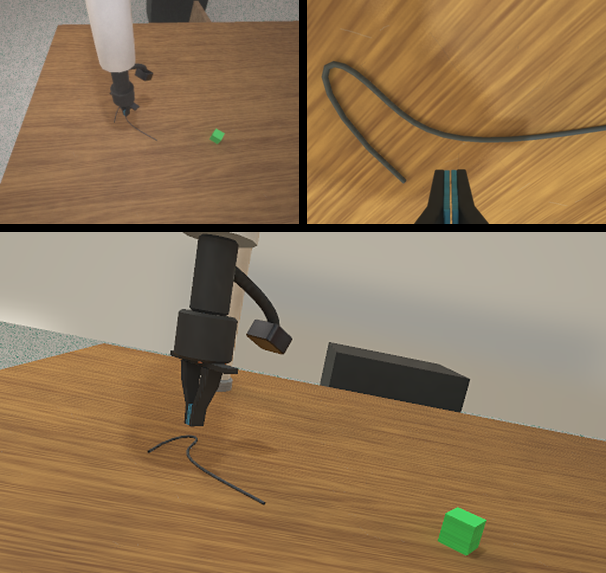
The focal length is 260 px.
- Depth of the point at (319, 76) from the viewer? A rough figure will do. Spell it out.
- Thirteen centimetres.
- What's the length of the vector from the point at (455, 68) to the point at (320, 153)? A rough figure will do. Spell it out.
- Ten centimetres.
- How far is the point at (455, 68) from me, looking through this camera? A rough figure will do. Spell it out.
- Thirteen centimetres.
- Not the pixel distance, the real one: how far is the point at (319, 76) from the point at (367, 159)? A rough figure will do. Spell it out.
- Six centimetres.
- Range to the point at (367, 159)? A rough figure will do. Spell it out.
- Sixteen centimetres.
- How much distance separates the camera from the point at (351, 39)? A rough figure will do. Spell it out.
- Twelve centimetres.
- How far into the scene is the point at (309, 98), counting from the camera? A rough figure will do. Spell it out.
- Thirteen centimetres.
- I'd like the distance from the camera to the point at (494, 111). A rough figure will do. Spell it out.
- Fifteen centimetres.
